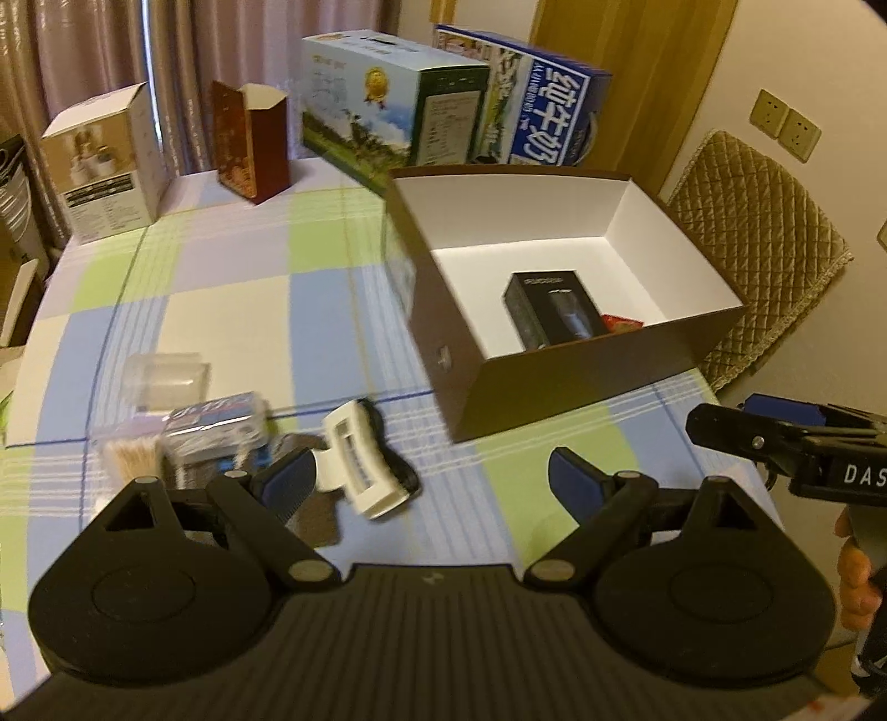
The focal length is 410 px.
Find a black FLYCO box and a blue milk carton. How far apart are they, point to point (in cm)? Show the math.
Black FLYCO box: pixel (549, 306), depth ≈ 40.1 cm
Blue milk carton: pixel (543, 103), depth ≈ 50.4 cm
Offset in the image plane ≈ 31.4 cm
Depth offset = 50.4 - 40.1 = 10.3 cm
Straight-line distance = √(offset in the image plane² + depth offset²) = √(31.4² + 10.3²) = 33.0 cm
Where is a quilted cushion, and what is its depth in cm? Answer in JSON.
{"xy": [737, 203], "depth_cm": 66.5}
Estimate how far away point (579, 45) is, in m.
0.55
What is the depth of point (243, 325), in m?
0.39
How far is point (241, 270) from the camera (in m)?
0.43
